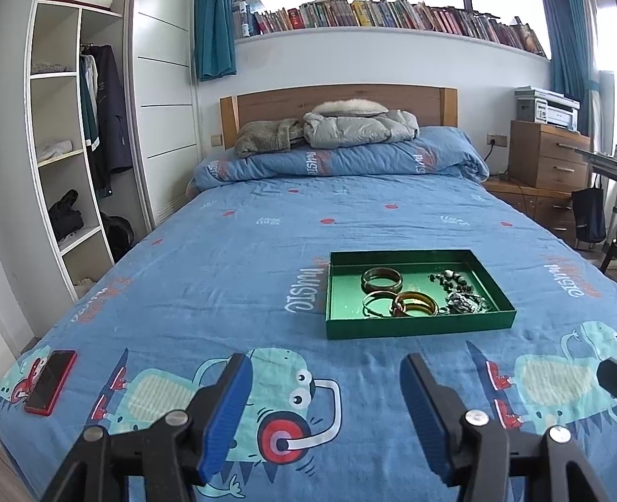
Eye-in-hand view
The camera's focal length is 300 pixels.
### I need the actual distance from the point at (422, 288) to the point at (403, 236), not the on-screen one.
around 26.7 centimetres

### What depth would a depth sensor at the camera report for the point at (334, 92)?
around 176.6 centimetres

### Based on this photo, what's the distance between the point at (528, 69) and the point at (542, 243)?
around 183.1 centimetres

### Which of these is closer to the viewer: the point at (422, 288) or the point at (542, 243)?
the point at (422, 288)

